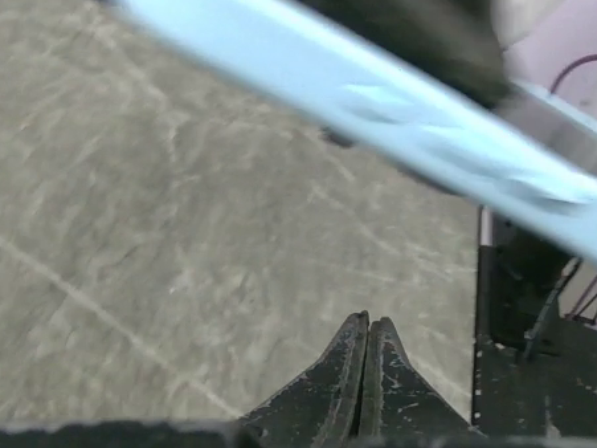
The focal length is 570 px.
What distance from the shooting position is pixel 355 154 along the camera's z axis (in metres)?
0.627

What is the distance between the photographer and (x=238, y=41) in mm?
73

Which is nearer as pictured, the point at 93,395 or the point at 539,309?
the point at 93,395

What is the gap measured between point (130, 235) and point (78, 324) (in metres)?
0.090

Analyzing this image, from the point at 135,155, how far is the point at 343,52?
51.0 centimetres

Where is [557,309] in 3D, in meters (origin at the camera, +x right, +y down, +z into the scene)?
(0.247, 0.081, 0.509)

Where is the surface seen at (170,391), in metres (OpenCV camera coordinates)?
(-0.086, 0.115, 0.404)

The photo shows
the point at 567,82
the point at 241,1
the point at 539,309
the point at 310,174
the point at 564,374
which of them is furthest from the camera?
the point at 567,82

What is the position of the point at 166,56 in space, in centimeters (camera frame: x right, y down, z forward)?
(-14.2, -18.4, 67.8)

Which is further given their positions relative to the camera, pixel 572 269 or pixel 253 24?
pixel 572 269

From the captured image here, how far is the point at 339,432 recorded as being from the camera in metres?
0.075

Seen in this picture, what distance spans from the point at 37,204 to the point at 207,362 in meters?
0.195

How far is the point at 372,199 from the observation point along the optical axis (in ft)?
1.906

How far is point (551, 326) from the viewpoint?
497 mm

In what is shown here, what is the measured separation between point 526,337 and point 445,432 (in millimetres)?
448

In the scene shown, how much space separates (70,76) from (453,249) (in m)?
0.417

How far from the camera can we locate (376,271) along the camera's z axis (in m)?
0.513

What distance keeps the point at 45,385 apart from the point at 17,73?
0.341 metres

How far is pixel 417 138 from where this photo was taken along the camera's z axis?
74 mm

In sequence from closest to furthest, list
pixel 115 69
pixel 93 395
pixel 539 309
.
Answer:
pixel 93 395, pixel 539 309, pixel 115 69

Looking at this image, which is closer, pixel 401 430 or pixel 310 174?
pixel 401 430

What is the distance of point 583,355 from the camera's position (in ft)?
1.586

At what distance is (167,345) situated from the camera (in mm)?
428
